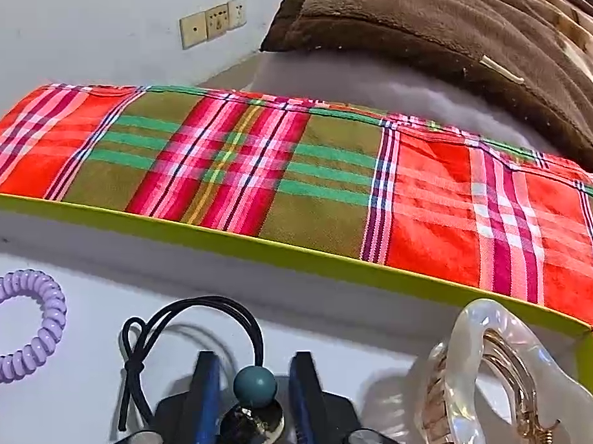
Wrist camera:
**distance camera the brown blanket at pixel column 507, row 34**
29.1 centimetres

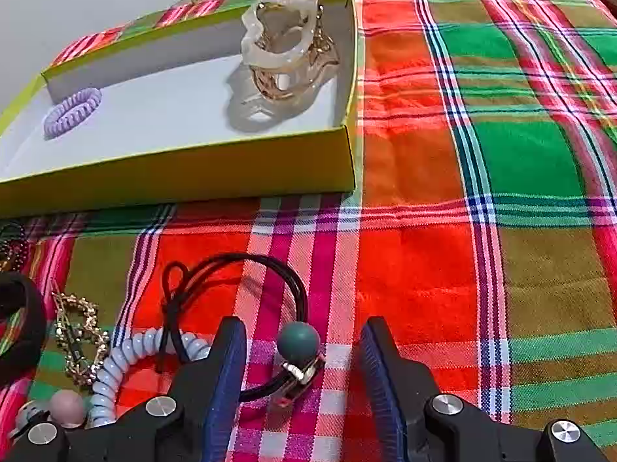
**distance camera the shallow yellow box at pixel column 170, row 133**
21.9 centimetres

